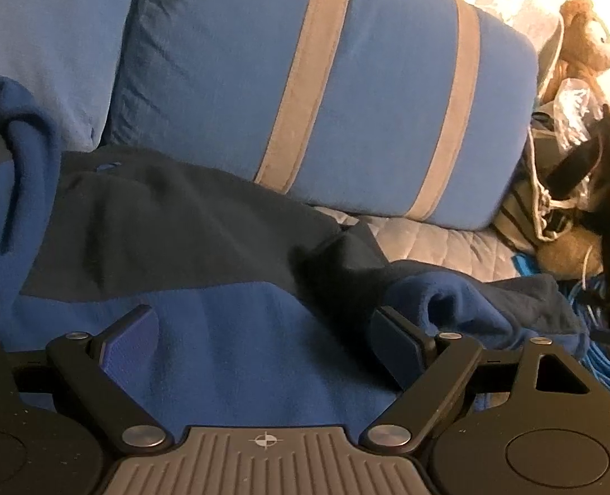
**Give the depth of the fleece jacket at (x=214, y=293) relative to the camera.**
273 millimeters

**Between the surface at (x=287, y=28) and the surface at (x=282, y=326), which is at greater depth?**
The surface at (x=287, y=28)

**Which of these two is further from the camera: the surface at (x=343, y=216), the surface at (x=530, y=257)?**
The surface at (x=530, y=257)

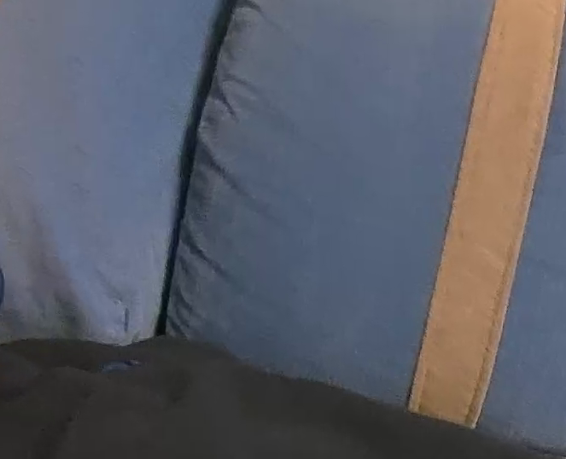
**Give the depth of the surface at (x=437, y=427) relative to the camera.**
285 millimeters

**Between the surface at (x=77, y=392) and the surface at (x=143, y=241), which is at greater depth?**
The surface at (x=143, y=241)

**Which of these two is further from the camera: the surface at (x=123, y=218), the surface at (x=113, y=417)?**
The surface at (x=123, y=218)

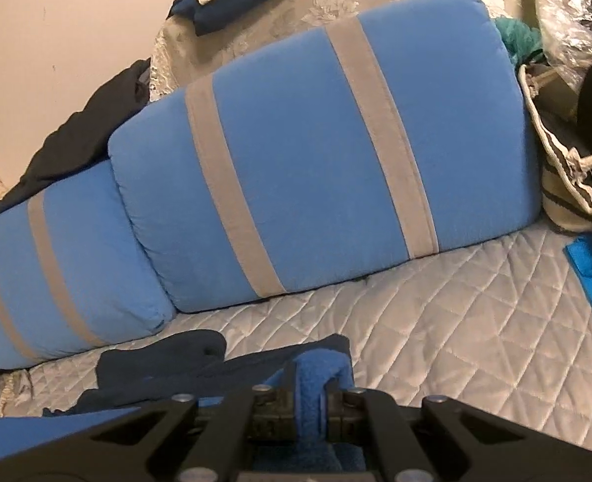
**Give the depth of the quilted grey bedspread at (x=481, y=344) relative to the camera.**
329 millimeters

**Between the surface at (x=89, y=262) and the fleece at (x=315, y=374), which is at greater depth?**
The surface at (x=89, y=262)

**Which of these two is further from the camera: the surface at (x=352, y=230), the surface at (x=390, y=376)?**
The surface at (x=352, y=230)

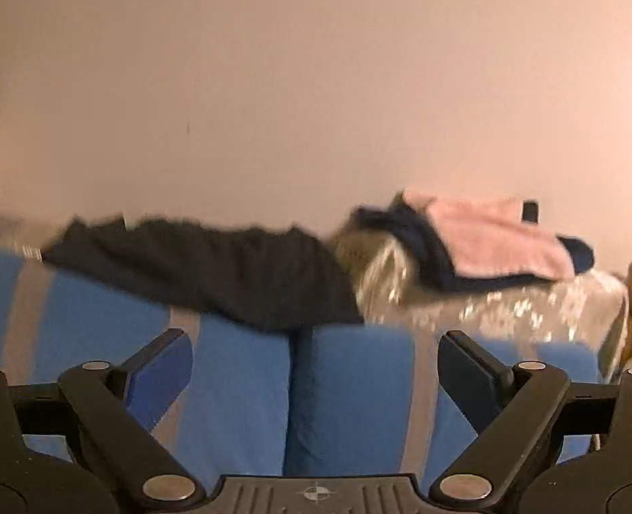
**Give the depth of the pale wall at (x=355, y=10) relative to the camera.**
922 millimeters

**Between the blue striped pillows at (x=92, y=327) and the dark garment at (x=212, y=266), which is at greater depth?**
The dark garment

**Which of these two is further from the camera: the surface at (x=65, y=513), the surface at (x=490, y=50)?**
The surface at (x=490, y=50)

